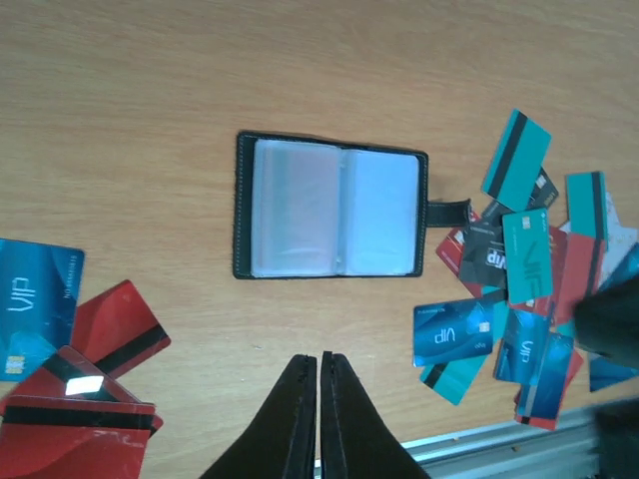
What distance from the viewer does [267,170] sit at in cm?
27.5

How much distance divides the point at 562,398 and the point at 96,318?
437mm

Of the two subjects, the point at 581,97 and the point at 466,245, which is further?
the point at 581,97

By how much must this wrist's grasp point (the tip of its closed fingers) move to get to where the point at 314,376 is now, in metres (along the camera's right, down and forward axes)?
(-0.001, -0.004, -0.012)

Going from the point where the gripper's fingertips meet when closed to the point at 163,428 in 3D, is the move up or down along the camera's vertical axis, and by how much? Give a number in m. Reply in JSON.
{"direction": "down", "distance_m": 0.100}

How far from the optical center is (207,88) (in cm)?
26.5

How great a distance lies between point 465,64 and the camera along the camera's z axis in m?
0.34

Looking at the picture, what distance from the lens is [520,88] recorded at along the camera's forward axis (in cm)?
35.8

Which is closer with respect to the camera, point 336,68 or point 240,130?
point 240,130

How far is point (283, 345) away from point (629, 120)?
16.83 inches

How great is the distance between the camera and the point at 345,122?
0.988 ft

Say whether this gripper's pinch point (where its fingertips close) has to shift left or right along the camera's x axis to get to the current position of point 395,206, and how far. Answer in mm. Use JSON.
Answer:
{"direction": "right", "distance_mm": 62}

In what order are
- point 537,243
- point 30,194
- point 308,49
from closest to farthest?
point 30,194
point 308,49
point 537,243

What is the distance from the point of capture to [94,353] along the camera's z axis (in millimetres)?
252

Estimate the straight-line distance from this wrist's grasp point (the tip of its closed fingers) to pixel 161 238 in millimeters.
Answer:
199

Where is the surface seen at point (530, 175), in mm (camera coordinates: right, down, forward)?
(202, -58, 367)

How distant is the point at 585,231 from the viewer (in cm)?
39.5

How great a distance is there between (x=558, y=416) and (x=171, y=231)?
1.371 ft

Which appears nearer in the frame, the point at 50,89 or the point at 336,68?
the point at 50,89

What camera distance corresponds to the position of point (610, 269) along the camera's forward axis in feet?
1.36

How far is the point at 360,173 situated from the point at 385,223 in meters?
0.04

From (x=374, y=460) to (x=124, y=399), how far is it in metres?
0.26

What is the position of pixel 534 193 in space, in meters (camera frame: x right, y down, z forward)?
(0.208, -0.041, 0.370)

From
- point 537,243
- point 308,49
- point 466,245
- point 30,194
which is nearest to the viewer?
point 30,194

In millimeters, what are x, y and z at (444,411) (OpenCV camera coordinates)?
(116, 158, 351)

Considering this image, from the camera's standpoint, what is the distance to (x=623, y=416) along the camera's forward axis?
43.8 cm

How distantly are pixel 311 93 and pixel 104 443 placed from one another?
0.923ft
